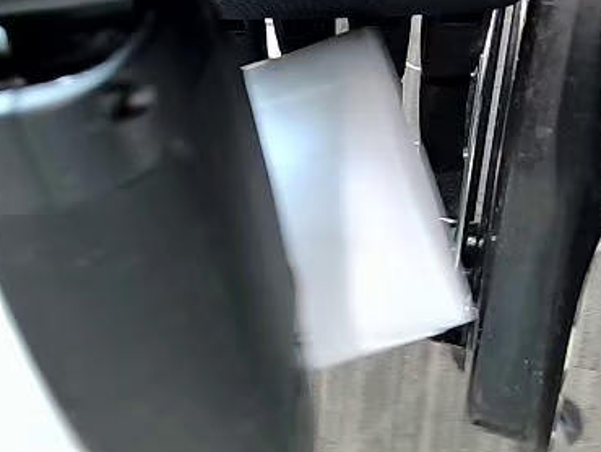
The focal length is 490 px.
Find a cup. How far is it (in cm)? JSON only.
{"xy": [350, 195], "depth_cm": 10.7}
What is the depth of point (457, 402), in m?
0.74
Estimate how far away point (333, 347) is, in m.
0.10
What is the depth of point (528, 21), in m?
0.11
